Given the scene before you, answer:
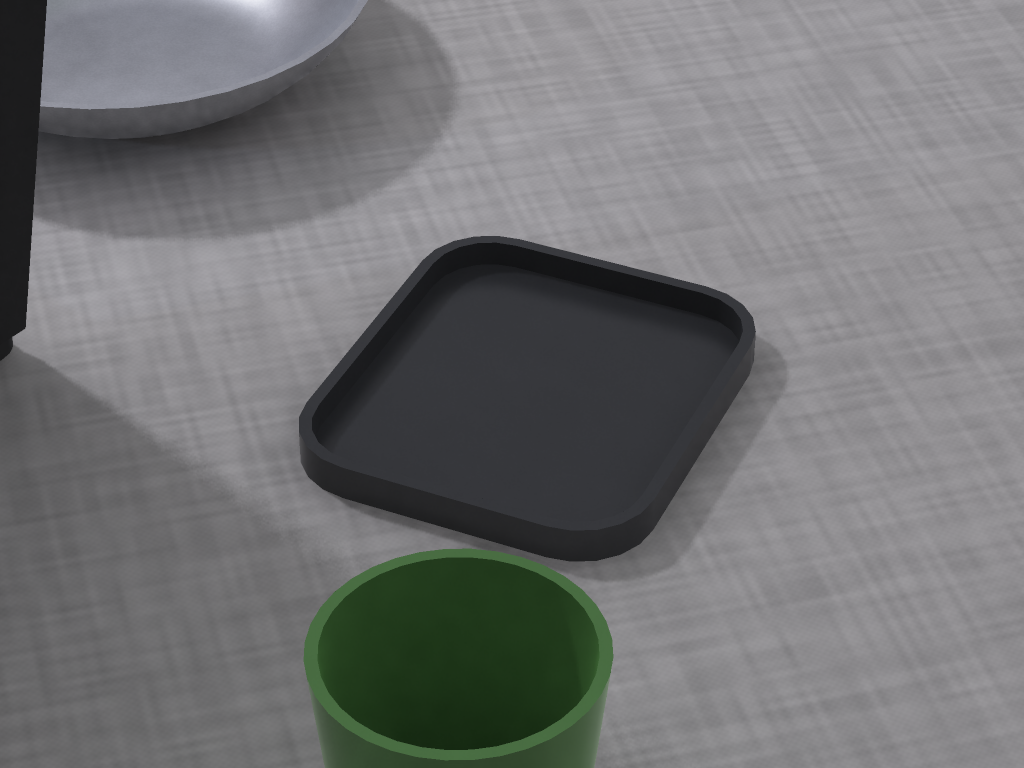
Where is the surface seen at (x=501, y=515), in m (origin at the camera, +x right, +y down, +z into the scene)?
(-0.003, 0.036, 0.783)

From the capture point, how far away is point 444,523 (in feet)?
2.61

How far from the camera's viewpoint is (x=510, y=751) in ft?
1.92

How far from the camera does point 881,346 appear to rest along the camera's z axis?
0.86 metres

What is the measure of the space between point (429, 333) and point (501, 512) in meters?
0.10

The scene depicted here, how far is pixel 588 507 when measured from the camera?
79.8 centimetres

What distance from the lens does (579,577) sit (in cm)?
77.9

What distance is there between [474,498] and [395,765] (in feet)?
0.67

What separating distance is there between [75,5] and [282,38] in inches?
3.22

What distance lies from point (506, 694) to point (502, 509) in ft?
0.45

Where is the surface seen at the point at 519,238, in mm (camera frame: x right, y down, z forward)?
(2, -47, 909)

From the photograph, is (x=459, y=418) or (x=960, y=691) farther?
(x=459, y=418)

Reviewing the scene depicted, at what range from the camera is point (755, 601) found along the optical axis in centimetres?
77.1

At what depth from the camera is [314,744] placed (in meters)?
0.73

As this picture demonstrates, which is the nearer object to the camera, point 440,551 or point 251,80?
point 440,551

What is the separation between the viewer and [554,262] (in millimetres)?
883

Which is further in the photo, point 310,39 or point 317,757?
point 310,39

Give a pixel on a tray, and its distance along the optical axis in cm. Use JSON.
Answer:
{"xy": [529, 397], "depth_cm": 83.8}
